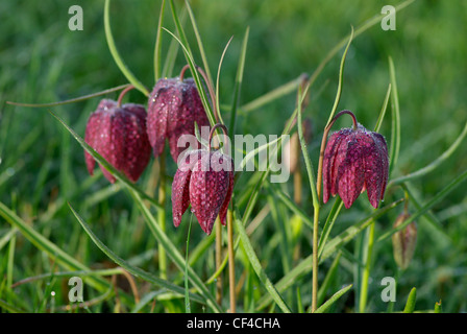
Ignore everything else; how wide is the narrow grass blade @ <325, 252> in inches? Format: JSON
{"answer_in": 0.2}
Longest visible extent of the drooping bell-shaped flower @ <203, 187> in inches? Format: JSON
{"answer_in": 1.8}
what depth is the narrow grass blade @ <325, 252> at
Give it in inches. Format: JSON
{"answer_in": 18.7}
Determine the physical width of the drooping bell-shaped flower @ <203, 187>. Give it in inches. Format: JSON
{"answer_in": 1.1}
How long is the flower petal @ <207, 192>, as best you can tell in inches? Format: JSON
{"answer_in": 1.4}
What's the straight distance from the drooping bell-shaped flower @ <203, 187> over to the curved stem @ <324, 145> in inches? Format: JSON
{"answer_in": 2.6}
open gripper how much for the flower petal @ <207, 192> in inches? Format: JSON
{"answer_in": 0.7}
